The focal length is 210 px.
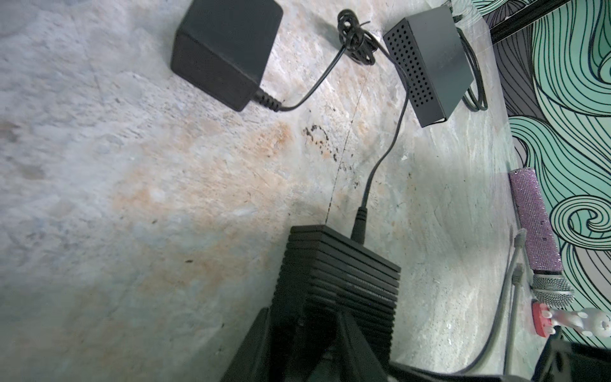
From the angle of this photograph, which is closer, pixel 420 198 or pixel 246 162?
pixel 246 162

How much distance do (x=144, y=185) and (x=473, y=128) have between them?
45.1cm

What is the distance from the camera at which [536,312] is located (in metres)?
0.381

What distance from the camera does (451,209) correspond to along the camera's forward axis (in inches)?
9.96

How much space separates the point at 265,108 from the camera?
0.125m

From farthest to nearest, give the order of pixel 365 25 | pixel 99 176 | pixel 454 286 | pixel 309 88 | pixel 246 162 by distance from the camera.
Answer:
pixel 454 286
pixel 365 25
pixel 309 88
pixel 246 162
pixel 99 176

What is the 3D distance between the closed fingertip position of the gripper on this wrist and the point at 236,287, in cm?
3.2

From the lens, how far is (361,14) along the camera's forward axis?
20.3 cm

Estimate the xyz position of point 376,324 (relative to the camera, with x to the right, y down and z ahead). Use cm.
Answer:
(3.8, 6.0, 10.8)

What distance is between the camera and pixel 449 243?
0.776 feet

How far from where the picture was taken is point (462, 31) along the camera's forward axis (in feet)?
1.343

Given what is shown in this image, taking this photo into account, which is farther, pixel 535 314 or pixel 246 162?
pixel 535 314

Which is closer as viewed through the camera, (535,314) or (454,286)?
(454,286)

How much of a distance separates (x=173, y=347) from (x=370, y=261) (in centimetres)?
9.5

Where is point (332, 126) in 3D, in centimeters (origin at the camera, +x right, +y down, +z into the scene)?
(2.3, -4.7, 15.5)

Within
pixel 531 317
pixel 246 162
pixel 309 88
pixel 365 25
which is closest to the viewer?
pixel 246 162

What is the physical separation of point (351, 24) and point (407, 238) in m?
0.169

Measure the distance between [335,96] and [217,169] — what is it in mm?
107

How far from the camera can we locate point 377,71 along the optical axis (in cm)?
20.5

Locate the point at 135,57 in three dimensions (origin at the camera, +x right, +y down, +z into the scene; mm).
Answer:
(-70, -55, 91)

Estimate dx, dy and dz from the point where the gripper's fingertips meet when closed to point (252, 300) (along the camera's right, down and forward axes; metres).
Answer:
(-0.022, -0.004, 0.009)

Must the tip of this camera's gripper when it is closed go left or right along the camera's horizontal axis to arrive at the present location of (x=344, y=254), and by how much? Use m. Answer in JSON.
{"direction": "right", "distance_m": 0.022}

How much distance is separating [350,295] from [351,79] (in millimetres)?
155

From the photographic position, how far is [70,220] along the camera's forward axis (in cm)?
7.3

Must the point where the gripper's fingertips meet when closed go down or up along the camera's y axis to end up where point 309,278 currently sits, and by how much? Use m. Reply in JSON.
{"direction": "up", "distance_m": 0.018}

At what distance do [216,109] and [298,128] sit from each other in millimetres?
50

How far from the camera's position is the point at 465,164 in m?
0.304
